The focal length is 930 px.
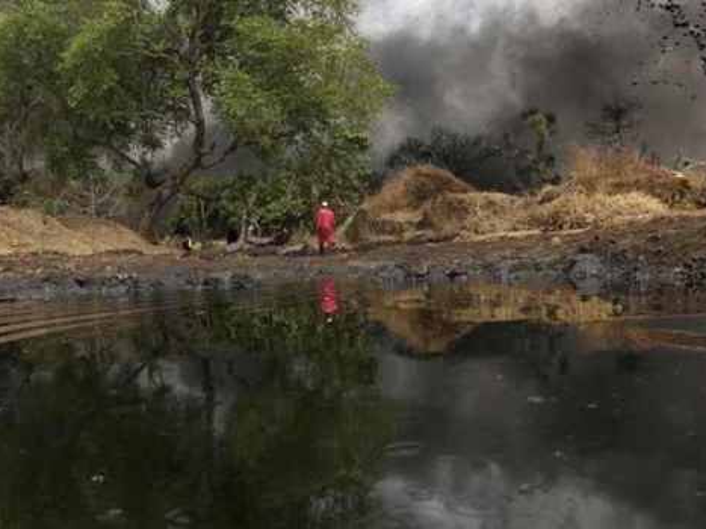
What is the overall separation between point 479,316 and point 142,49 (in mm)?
23977

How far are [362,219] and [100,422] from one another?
25.5 m

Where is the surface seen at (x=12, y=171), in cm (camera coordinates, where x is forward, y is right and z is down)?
(3560, -1290, -353)

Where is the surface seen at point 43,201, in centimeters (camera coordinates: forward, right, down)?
(3185, -1053, -213)

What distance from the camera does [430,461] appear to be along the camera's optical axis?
12.4ft

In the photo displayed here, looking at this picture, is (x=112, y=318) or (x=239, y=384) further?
(x=112, y=318)

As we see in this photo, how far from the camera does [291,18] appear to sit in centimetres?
3151

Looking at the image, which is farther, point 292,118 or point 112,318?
point 292,118

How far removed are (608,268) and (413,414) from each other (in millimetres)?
10513

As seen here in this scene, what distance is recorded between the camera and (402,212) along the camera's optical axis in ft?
98.8

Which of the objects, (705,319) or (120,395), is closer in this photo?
(120,395)

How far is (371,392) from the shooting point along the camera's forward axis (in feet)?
17.2

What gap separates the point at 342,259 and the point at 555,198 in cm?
663

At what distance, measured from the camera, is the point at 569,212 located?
22406mm

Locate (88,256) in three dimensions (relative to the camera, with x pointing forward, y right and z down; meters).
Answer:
(22.09, -6.24, -0.20)

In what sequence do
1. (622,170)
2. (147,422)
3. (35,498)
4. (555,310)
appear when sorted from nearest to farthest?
(35,498), (147,422), (555,310), (622,170)

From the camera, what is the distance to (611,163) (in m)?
24.1

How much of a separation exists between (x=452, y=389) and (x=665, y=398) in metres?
1.18

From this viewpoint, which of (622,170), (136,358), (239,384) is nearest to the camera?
(239,384)

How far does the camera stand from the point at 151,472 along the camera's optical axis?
377cm

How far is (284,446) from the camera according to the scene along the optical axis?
13.4 ft

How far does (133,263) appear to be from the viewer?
65.5ft

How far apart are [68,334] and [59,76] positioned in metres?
25.6
